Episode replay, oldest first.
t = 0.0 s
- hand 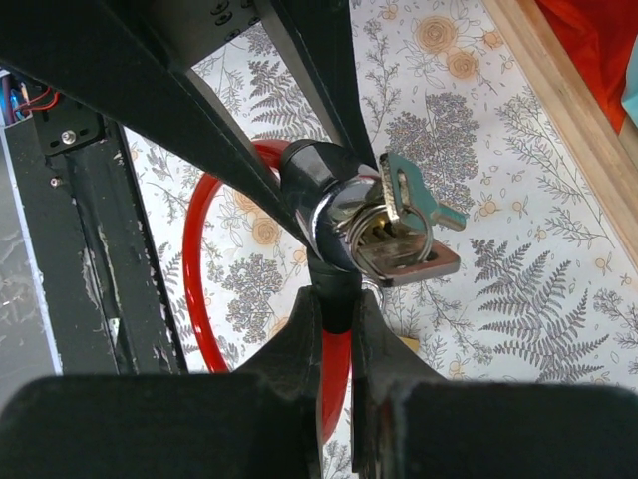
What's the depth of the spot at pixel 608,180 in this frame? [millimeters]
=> around 343mm
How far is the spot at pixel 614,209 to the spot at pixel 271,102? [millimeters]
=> around 332mm
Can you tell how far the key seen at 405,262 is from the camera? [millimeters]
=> around 97mm
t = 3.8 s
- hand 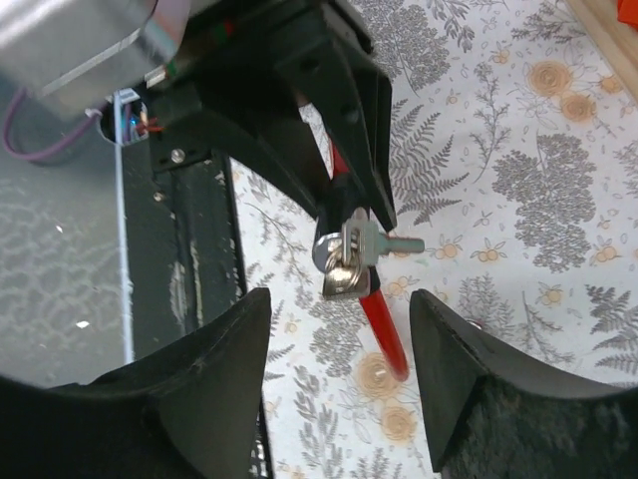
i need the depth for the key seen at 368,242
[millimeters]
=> around 174mm
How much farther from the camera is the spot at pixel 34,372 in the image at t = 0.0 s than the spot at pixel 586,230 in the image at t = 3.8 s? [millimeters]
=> 90mm
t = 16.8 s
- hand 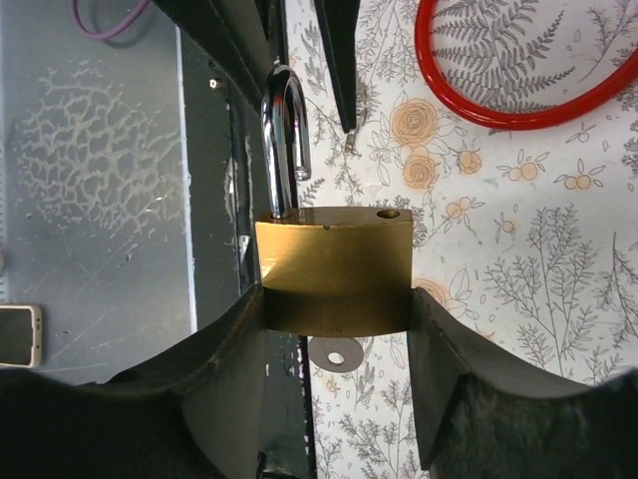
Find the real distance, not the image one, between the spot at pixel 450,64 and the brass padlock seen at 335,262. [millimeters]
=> around 275mm
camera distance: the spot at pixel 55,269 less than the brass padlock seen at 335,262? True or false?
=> false
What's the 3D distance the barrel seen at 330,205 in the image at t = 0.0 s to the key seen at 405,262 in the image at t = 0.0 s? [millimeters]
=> around 22mm
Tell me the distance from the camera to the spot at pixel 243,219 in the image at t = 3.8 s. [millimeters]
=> around 449mm
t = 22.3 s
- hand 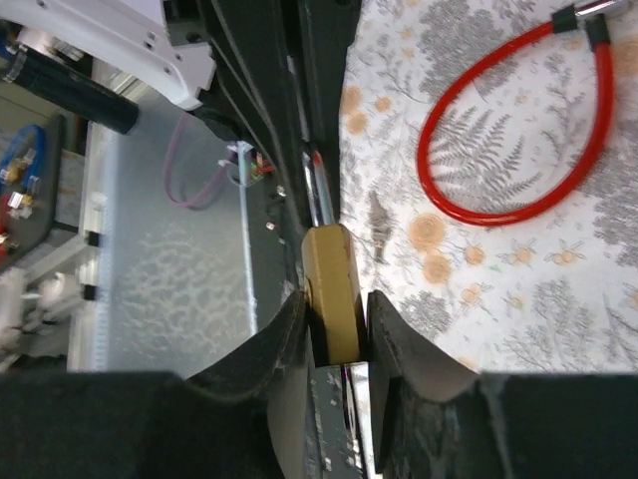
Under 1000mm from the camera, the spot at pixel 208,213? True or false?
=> true
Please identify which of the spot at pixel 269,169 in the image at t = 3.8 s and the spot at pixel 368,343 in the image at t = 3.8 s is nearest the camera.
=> the spot at pixel 269,169 in the image at t = 3.8 s
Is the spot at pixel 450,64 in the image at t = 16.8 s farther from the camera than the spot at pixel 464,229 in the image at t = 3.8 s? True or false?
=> false
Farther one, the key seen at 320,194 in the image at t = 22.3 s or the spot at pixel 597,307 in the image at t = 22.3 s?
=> the spot at pixel 597,307 in the image at t = 22.3 s
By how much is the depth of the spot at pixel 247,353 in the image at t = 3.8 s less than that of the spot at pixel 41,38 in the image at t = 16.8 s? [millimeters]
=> 486mm
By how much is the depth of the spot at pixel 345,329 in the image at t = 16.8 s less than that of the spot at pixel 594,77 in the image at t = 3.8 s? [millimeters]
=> 260mm
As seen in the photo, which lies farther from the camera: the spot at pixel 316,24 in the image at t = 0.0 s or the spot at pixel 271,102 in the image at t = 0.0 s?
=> the spot at pixel 271,102 in the image at t = 0.0 s
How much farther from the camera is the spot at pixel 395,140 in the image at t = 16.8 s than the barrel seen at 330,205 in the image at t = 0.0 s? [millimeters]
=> 257mm
